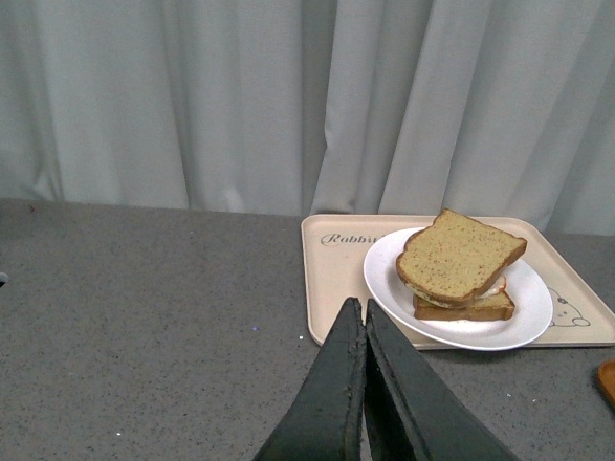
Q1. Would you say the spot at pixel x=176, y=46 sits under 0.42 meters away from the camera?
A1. no

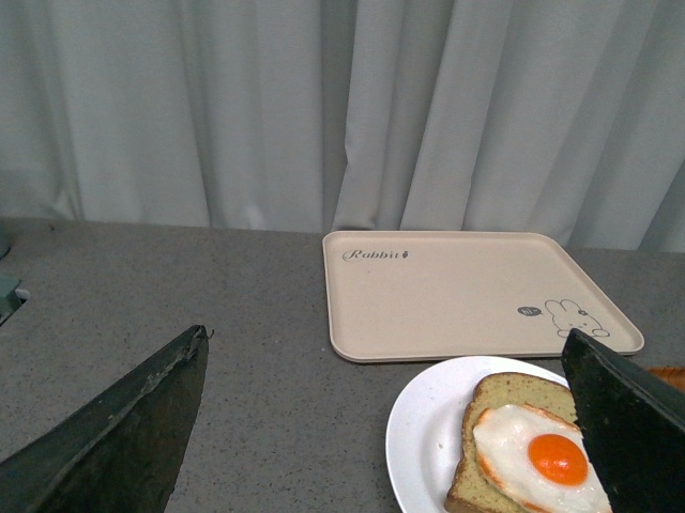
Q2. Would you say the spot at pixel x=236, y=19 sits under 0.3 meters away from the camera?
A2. no

